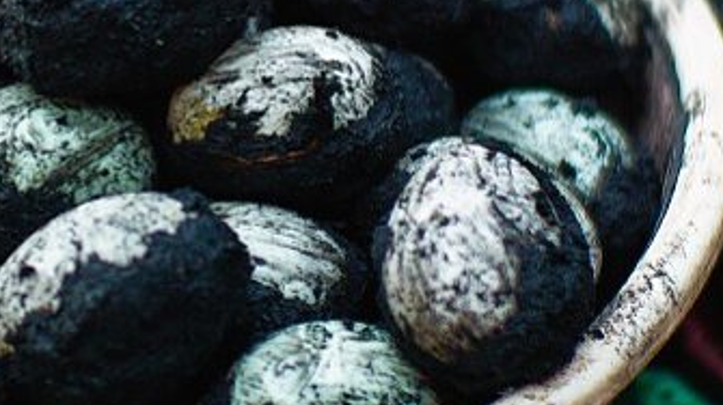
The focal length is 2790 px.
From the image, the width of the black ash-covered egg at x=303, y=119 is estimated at 4.5 cm.
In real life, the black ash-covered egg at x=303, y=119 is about 6.8 cm long.
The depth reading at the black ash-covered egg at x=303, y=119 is 65.9 cm.
